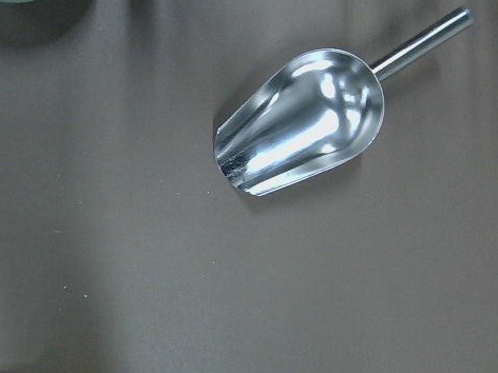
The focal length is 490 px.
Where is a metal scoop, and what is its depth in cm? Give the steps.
Location: (300, 123)
Edge pixels: (324, 49), (371, 143)
Size in pixels = √((371 - 324)² + (143 - 49)²) = 105 px
Real size ≈ 8.9 cm
Distance = focal length × real size / size in pixels = 490 × 8.9 / 105 = 41.5 cm
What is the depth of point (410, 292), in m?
0.450
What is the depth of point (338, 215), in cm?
44.6
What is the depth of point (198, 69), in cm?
44.1
